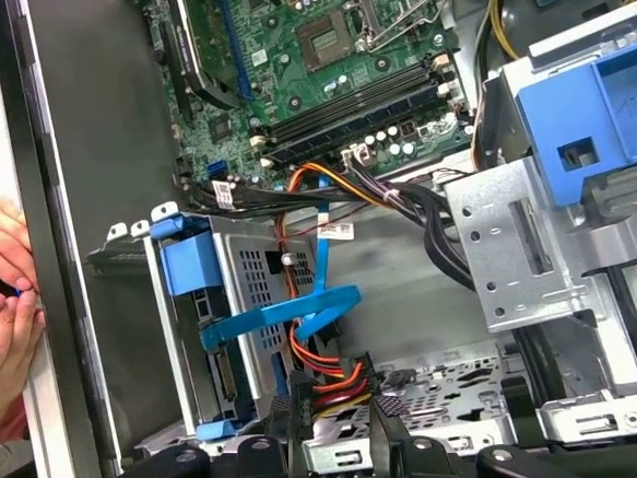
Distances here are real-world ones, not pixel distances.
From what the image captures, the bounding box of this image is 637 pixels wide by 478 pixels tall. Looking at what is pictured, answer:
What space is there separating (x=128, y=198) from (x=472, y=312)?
0.266m

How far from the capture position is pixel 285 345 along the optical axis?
265mm

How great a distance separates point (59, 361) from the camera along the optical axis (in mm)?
227

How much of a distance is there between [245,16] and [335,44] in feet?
0.306

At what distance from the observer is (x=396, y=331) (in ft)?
1.129

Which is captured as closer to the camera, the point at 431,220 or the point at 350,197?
the point at 431,220

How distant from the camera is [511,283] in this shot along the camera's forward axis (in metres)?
0.166

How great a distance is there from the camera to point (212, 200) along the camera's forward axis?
1.015ft

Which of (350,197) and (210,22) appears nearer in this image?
(350,197)

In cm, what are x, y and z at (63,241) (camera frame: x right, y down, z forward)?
(-14.2, 0.1, 23.7)

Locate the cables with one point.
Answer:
(325, 363)

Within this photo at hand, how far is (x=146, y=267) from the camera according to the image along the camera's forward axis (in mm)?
316

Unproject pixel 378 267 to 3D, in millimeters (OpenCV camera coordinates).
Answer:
(48, 23, 351)

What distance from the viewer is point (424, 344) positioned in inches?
13.25

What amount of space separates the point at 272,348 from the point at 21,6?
0.839 ft

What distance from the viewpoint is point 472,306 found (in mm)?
325

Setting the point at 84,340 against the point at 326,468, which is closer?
the point at 326,468

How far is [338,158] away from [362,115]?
0.136 feet
